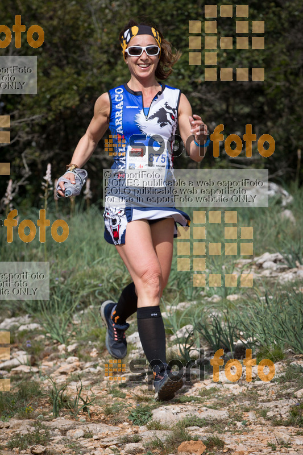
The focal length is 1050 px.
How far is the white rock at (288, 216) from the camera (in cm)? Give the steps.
Opposite edges: (280, 213), (295, 220)
Physical span ≈ 21.5 cm
Apparent span = √((295 − 280)² + (220 − 213)²) = 17 px
Distance = focal length × physical span ÷ apparent span = 1050 × 21.5 ÷ 17 = 1327.9 cm
